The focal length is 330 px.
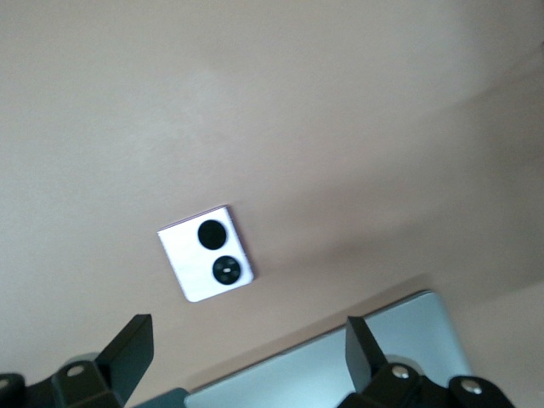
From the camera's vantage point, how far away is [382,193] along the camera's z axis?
1.133ft

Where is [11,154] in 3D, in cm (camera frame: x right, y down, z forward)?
(-27.8, -5.4, 34.4)

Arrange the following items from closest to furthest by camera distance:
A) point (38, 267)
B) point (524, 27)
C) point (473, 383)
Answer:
point (473, 383)
point (524, 27)
point (38, 267)

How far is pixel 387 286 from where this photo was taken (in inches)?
14.14

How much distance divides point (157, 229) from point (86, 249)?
3.27 inches

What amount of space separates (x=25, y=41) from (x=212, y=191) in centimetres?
23.9

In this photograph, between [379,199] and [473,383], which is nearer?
[473,383]

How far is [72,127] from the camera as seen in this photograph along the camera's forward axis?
340 mm

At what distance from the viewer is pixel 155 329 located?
0.369 metres

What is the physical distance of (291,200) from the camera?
13.69 inches

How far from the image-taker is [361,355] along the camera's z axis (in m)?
0.120

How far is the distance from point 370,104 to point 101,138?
0.280 meters

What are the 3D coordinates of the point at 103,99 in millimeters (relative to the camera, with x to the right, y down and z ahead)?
(-176, -109, 336)

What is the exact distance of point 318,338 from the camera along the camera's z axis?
36.6 cm

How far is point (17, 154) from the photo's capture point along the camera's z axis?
1.129 feet

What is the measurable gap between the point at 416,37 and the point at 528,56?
0.113 metres

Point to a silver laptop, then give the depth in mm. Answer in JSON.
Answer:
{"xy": [312, 372], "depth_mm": 370}
